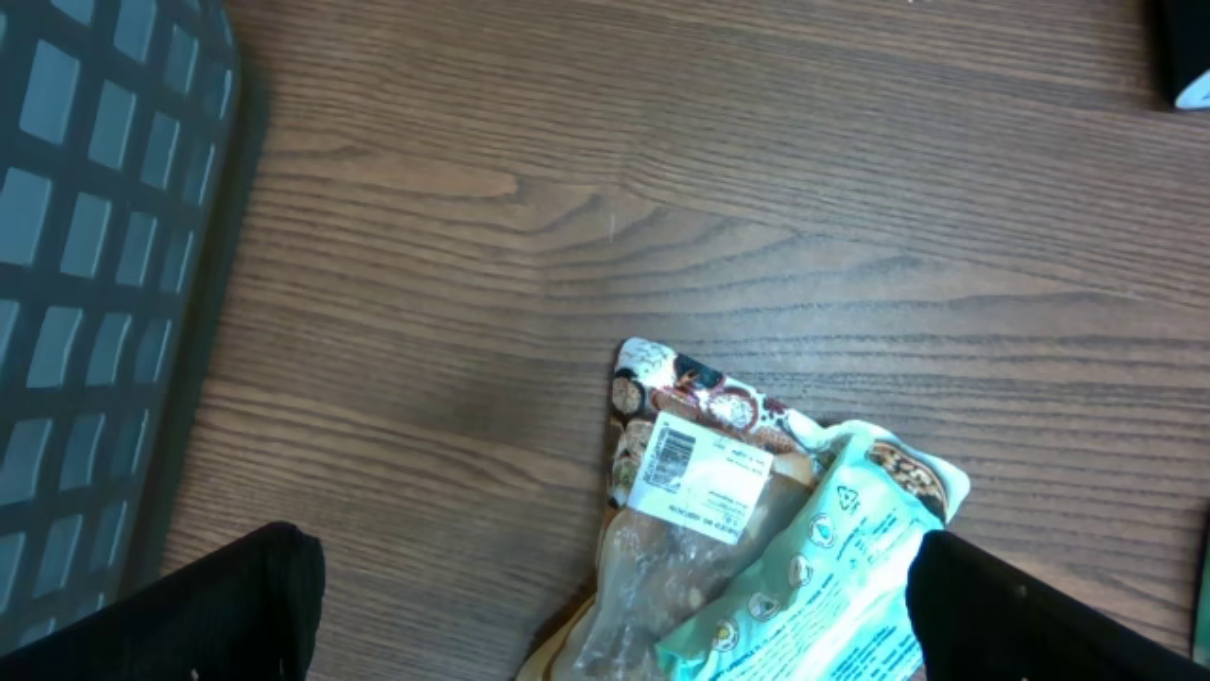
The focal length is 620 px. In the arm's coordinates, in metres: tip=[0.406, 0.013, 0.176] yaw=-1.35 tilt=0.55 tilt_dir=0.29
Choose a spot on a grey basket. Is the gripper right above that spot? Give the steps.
Grey basket: pixel (120, 67)
Spot straight below the gripper: (621, 462)
Gap right in the picture: about -0.156 m
Gap up in the picture: about 0.125 m
Picture right, in the arm's axes = (cos(yaw), sin(yaw)) = (cos(-1.35), sin(-1.35)) = (0.219, -0.976)
Picture up, in the arm's axes = (-sin(yaw), cos(yaw)) = (0.976, 0.219)
Move = gap right * picture right + gap up * picture up = -0.156 * (0.219, -0.976) + 0.125 * (0.976, 0.219) = (0.088, 0.180) m
Goal = tip + move = (0.406, 0.013) + (0.088, 0.180) = (0.494, 0.193) m
Distance to move = sqrt(0.088^2 + 0.180^2) = 0.200 m
Lined up (within 0.02 m)? 0.200 >= 0.02, so no
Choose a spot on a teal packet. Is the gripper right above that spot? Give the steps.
Teal packet: pixel (804, 621)
Spot straight below the gripper: (621, 462)
Gap right in the picture: about 0.068 m
Gap up in the picture: about -0.054 m
Picture right, in the arm's axes = (cos(yaw), sin(yaw)) = (cos(-1.35), sin(-1.35)) = (0.219, -0.976)
Picture up, in the arm's axes = (-sin(yaw), cos(yaw)) = (0.976, 0.219)
Move = gap right * picture right + gap up * picture up = 0.068 * (0.219, -0.976) + (-0.054) * (0.976, 0.219) = (-0.038, -0.078) m
Goal = tip + move = (0.406, 0.013) + (-0.038, -0.078) = (0.368, -0.065) m
Distance to move = sqrt((-0.038)^2 + (-0.078)^2) = 0.087 m
Lined up (within 0.02 m)? 0.087 >= 0.02, so no
